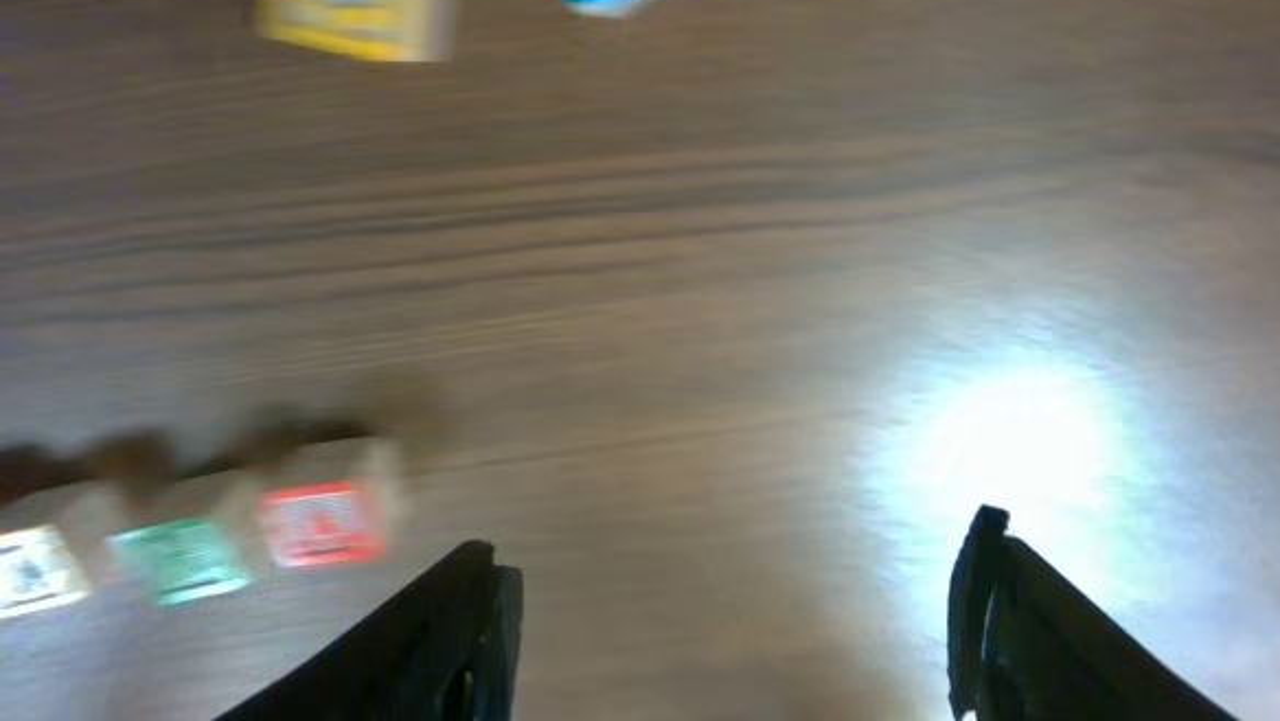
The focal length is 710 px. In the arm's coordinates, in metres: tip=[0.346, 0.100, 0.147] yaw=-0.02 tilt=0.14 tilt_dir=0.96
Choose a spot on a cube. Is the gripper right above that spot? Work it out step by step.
Cube: at (334, 491)
Where the gripper would land: (662, 285)
Gap right in the image ≈ -0.109 m
Gap up in the image ≈ -0.061 m
Image right, in the arm's axes = (cos(yaw), sin(yaw)) = (cos(-0.02), sin(-0.02)) = (1.000, -0.020)
Image up, in the arm's axes = (-sin(yaw), cos(yaw)) = (0.020, 1.000)
Move = gap right * image right + gap up * image up = -0.109 * (1.000, -0.020) + (-0.061) * (0.020, 1.000) = (-0.110, -0.059) m
Target = tip + move = (0.346, 0.100) + (-0.110, -0.059) = (0.236, 0.041) m
Length of the move = sqrt((-0.110)^2 + (-0.059)^2) = 0.125 m
Lined up (within 0.02 m)? 0.125 >= 0.02, so no
